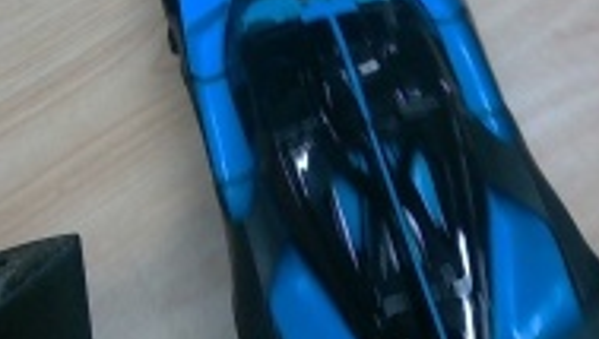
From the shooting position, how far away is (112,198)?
0.549 feet

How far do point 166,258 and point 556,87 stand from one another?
103 millimetres

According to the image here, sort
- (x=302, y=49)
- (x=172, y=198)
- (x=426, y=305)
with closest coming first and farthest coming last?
(x=426, y=305) → (x=302, y=49) → (x=172, y=198)

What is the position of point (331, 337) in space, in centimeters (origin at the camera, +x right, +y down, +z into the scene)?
(0.5, 2.8, 11.4)

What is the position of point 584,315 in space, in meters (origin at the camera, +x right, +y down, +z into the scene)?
(0.049, 0.025, 0.112)

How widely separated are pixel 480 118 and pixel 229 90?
0.167ft

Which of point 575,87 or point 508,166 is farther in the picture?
point 575,87

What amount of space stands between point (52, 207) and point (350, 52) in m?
0.081

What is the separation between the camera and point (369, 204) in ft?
0.400

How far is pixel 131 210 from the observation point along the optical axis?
0.165 m

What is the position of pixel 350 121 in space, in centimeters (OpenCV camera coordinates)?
(1.0, -0.9, 12.9)

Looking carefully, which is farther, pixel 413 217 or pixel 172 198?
pixel 172 198

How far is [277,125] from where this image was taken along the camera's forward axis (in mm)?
134

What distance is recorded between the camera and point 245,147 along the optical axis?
138 mm

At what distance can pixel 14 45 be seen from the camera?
0.192 metres

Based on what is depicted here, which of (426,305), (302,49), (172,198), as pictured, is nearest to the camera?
(426,305)

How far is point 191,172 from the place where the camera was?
0.168 m

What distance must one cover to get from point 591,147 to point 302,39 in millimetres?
74

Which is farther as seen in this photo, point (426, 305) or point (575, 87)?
point (575, 87)

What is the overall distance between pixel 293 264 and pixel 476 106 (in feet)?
0.158

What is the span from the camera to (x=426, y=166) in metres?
0.124

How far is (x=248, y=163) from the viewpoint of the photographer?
136 millimetres
